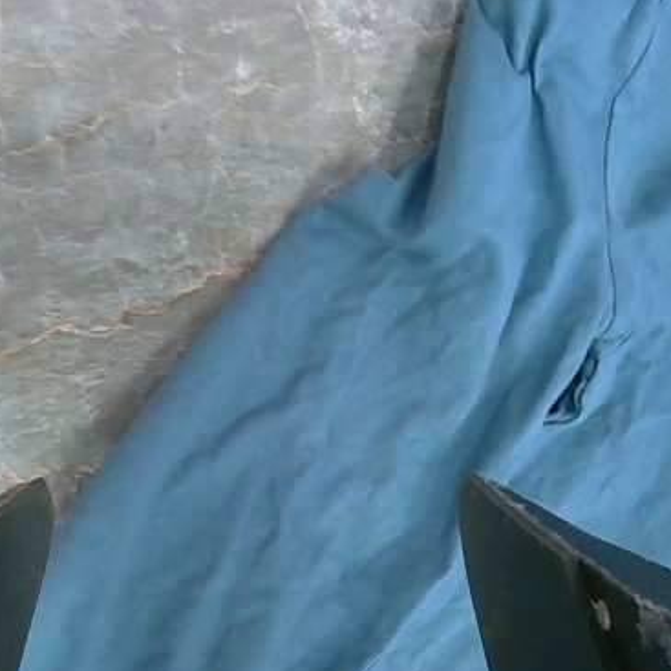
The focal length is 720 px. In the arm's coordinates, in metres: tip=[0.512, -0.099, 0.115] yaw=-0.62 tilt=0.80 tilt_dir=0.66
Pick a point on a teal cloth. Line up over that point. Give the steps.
Teal cloth: at (576, 311)
Going straight down, the gripper lands at: (175, 430)
Gap right in the picture ≈ 0.141 m
Gap up in the picture ≈ 0.039 m
Picture right, in the arm's axes = (cos(yaw), sin(yaw)) = (cos(-0.62), sin(-0.62)) = (0.814, -0.581)
Picture up, in the arm's axes = (-sin(yaw), cos(yaw)) = (0.581, 0.814)
Move = gap right × picture right + gap up × picture up = 0.141 × (0.814, -0.581) + 0.039 × (0.581, 0.814) = (0.137, -0.050) m
Target = tip + move = (0.512, -0.099) + (0.137, -0.050) = (0.649, -0.149) m
Distance to move = √(0.137² + (-0.050)²) = 0.146 m
Lined up before the move (within 0.02 m)? 0.146 ≥ 0.02, so no
